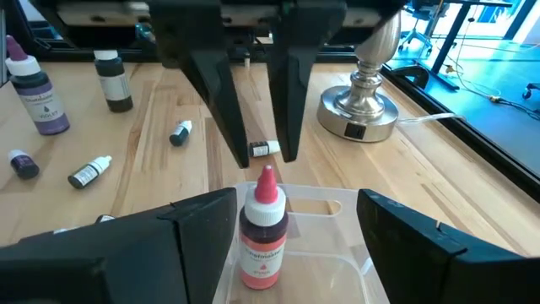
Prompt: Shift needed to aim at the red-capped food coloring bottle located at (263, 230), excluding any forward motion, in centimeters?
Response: left 1.8 centimetres, then down 5.5 centimetres

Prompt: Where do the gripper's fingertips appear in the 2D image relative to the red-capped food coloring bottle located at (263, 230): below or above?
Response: above

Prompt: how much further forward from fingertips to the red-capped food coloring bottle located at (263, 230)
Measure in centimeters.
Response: around 5.5 centimetres

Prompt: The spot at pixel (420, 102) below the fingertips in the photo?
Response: no

